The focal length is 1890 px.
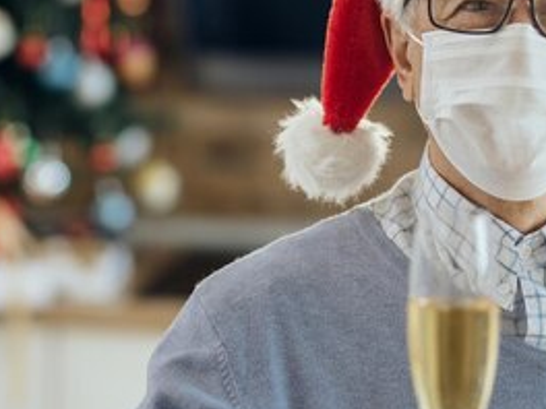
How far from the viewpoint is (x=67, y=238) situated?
11.4ft

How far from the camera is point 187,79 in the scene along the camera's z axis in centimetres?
394

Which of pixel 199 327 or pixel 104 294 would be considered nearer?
pixel 199 327

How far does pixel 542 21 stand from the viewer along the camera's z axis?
1.44 metres

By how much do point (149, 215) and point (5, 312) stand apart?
2.32ft

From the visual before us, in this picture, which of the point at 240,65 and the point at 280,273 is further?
the point at 240,65

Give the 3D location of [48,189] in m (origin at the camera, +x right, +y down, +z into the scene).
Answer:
(-0.41, -0.03, 3.46)

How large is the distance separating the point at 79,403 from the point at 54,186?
416 mm

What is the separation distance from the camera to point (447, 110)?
1464 mm

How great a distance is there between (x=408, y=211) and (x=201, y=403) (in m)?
0.25

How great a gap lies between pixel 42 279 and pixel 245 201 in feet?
2.41

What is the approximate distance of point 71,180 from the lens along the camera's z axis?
3.97m

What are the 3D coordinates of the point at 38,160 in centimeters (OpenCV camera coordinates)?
(-43, -8, 345)

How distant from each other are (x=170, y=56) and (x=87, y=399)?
2.98 feet

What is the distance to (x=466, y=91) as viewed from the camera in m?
1.45

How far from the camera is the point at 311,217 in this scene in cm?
394

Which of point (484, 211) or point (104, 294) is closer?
point (484, 211)

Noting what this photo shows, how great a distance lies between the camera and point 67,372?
332 centimetres

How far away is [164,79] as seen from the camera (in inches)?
155

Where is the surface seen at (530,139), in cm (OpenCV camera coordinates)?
(20, -5, 145)

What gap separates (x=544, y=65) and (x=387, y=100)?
7.90ft
